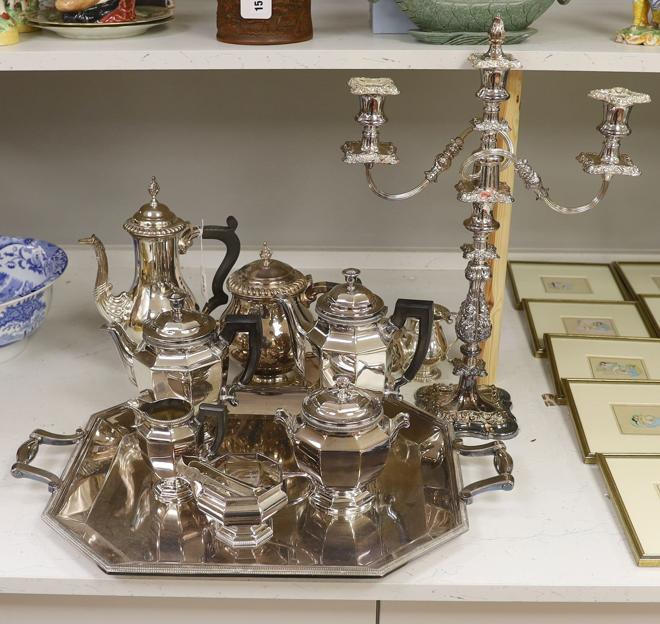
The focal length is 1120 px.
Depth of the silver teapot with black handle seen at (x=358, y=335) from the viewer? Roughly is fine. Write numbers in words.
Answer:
one hundred fifty-one centimetres
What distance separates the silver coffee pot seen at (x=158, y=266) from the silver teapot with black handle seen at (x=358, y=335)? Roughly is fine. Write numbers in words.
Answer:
thirty-five centimetres
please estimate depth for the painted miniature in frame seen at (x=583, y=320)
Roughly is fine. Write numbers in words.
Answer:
one hundred eighty-seven centimetres
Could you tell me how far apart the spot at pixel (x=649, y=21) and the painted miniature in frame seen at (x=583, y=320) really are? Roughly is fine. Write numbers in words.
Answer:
fifty-two centimetres
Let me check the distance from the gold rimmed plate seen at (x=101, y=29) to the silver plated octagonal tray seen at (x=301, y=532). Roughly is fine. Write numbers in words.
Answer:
seventy-five centimetres
